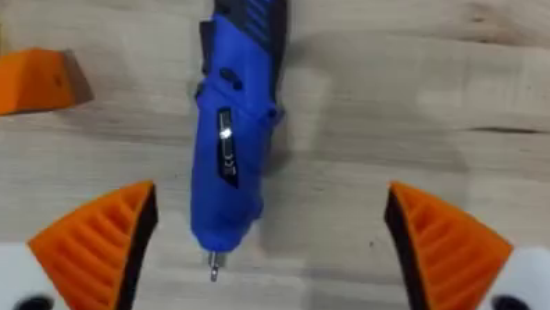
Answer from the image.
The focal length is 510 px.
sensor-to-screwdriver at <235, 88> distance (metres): 0.320
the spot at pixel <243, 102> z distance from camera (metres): 0.319
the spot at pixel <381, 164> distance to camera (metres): 0.369
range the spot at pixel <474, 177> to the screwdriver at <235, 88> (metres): 0.186
